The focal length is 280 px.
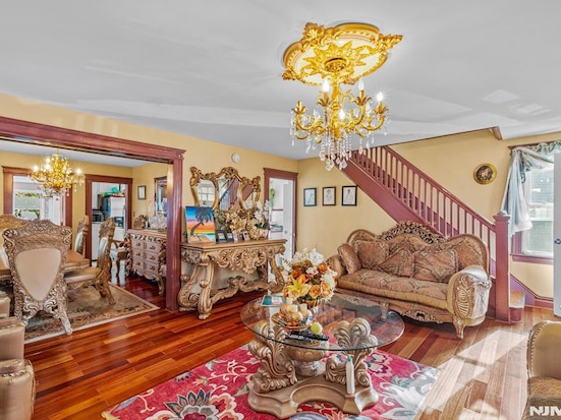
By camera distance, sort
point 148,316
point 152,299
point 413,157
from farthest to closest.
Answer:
point 413,157
point 152,299
point 148,316

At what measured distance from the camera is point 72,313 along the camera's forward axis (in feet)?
11.2

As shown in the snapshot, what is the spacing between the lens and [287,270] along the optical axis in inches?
84.9

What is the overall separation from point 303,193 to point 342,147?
3598mm

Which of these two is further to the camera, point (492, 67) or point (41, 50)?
point (492, 67)

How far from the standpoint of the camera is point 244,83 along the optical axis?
2273mm

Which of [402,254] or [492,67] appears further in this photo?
[402,254]

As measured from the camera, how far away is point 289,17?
1.49 m

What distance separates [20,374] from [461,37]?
297 cm

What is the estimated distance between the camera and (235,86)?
7.64 feet

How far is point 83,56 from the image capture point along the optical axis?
1822 millimetres

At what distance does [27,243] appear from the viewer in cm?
264

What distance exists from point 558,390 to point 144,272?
202 inches

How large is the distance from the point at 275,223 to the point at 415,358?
13.8ft

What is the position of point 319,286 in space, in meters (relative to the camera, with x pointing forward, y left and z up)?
(2.05, -0.28, -0.55)

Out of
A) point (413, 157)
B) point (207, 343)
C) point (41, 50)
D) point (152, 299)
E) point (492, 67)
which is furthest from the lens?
point (413, 157)

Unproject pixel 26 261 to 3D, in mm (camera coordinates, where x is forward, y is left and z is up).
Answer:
(2644, 2522, -517)

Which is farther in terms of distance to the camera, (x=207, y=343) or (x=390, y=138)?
(x=390, y=138)

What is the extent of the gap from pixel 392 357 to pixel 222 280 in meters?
2.54

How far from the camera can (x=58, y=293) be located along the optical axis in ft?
9.40

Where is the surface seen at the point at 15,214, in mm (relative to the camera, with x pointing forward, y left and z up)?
(5422, 5415, -85)

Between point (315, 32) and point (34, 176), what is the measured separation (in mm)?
5418

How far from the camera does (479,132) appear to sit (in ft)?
14.4
